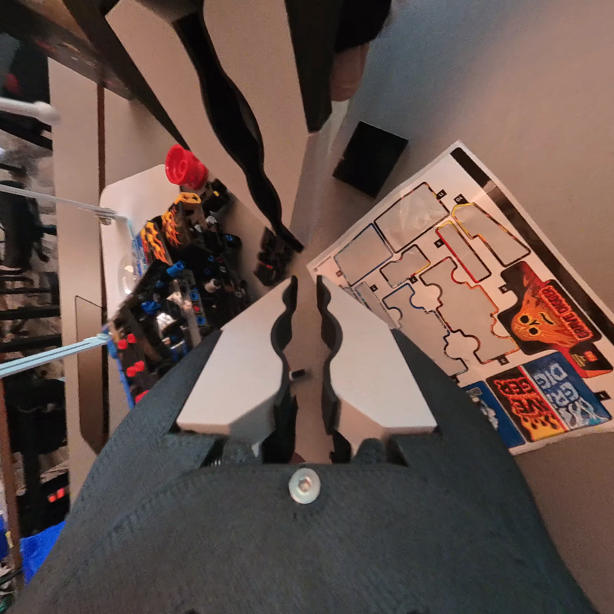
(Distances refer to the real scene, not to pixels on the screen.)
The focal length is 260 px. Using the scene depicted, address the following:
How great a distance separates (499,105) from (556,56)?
2.2 centimetres

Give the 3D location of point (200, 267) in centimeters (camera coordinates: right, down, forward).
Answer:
(-7.2, -2.7, 17.6)

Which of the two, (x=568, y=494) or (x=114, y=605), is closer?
(x=114, y=605)

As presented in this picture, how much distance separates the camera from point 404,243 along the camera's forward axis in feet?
0.467

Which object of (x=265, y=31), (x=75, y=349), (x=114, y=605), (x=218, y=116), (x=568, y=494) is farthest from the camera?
(x=75, y=349)

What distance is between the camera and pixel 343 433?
2.98 inches

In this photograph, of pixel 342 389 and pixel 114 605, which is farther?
pixel 342 389

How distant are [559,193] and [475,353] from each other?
7.8cm

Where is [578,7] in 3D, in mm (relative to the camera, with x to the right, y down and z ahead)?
(107, -118, 101)

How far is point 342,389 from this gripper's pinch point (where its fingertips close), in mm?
89

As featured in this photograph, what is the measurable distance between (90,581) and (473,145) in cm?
18.4

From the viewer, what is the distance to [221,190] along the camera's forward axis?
0.646ft

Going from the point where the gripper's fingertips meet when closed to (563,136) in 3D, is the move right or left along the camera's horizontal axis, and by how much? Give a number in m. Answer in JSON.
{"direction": "right", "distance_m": 0.107}

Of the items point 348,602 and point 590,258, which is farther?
point 590,258

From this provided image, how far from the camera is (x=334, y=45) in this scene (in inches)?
2.53

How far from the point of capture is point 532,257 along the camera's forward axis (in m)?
0.116

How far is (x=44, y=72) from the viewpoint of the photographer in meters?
0.725

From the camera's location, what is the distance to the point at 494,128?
11.9 centimetres

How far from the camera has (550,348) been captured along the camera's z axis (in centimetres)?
11.6

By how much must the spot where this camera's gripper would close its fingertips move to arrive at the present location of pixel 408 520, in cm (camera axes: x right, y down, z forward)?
(1.7, 5.3, -10.7)

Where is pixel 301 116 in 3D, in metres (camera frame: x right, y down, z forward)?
(-0.002, -0.058, 0.079)

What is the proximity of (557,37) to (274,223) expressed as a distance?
13.8 centimetres

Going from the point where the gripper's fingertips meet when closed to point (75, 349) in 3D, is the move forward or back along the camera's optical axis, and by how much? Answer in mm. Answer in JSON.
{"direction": "forward", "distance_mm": 111}

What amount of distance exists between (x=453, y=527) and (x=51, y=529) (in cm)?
47.1

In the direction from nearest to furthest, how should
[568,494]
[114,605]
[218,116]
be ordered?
[114,605] < [218,116] < [568,494]

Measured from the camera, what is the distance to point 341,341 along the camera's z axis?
0.090m

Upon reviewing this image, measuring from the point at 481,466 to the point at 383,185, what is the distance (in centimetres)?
13.9
